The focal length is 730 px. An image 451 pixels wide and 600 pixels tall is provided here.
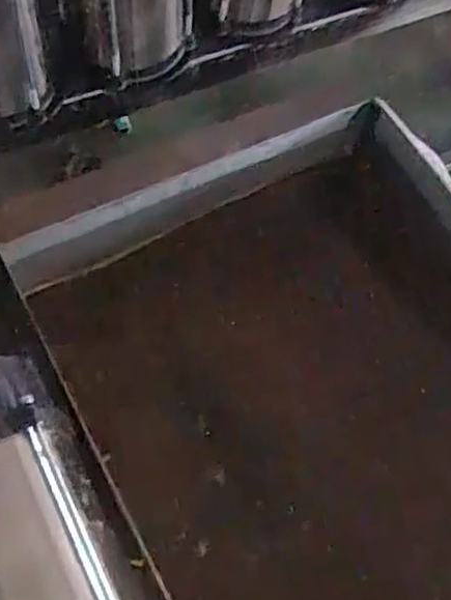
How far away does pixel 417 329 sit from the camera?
0.753 meters

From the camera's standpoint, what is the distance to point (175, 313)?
31.38 inches

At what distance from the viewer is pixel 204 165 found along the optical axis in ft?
2.366

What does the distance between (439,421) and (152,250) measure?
1.124 feet

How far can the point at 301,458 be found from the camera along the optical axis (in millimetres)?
770

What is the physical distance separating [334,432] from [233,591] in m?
0.185

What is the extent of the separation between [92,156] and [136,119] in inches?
2.45

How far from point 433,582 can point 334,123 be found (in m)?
0.471

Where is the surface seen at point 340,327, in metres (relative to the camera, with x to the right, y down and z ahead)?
(0.122, 0.029, 0.777)

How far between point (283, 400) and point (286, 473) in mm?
74

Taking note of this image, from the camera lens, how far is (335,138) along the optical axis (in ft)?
2.574

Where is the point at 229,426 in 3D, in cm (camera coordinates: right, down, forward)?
(0.5, 13.3, 78.4)

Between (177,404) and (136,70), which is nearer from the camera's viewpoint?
(136,70)

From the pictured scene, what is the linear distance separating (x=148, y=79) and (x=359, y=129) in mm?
233

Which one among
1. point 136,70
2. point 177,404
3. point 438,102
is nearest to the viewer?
point 136,70

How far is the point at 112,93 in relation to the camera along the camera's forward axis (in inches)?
28.67

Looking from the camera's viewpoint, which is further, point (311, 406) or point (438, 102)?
point (438, 102)

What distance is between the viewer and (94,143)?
0.769 metres

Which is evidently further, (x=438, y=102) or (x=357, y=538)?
(x=438, y=102)

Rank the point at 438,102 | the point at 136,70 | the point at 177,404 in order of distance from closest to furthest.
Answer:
the point at 136,70
the point at 177,404
the point at 438,102

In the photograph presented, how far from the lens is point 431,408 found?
29.33 inches

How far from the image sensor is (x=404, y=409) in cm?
75.4

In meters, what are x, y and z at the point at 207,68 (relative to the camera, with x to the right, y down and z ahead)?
(-0.019, -0.250, 0.767)
